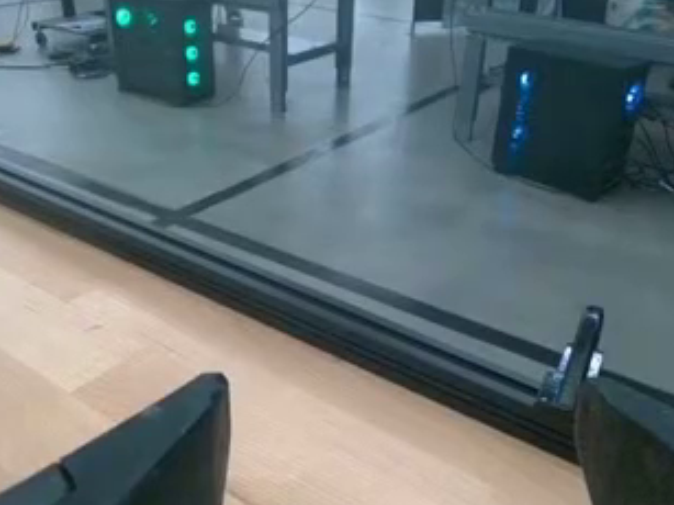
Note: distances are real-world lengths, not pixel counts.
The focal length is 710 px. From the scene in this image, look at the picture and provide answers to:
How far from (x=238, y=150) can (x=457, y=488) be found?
273.6cm

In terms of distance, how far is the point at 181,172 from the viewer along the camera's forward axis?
8.923 ft

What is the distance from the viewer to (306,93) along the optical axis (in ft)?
11.864

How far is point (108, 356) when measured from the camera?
0.343m

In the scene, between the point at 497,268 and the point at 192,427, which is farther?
the point at 497,268

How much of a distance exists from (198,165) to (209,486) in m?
2.751

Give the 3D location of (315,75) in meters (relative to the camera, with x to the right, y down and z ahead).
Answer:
(-0.118, -0.939, 3.855)

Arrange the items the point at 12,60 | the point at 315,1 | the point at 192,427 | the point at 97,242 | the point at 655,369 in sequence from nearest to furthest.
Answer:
1. the point at 192,427
2. the point at 97,242
3. the point at 655,369
4. the point at 315,1
5. the point at 12,60

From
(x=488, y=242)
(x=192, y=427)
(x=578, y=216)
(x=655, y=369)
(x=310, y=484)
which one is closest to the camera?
(x=192, y=427)

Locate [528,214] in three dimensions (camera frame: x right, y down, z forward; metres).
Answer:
(0.677, -0.133, 2.520)

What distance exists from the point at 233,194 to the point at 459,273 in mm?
895

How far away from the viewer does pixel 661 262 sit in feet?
7.495

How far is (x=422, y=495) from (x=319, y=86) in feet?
11.764

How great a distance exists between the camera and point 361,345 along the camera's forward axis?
0.348m

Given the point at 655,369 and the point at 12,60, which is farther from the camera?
the point at 12,60

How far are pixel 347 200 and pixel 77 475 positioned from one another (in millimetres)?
2475

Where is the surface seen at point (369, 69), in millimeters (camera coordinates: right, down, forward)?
(184, -1017, 4024)

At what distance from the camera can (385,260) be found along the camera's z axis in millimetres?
2184

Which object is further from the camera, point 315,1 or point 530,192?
point 315,1

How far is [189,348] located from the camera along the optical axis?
35.2cm

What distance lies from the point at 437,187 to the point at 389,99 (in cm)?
103.9

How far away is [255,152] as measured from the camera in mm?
2904

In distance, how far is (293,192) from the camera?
259.2cm
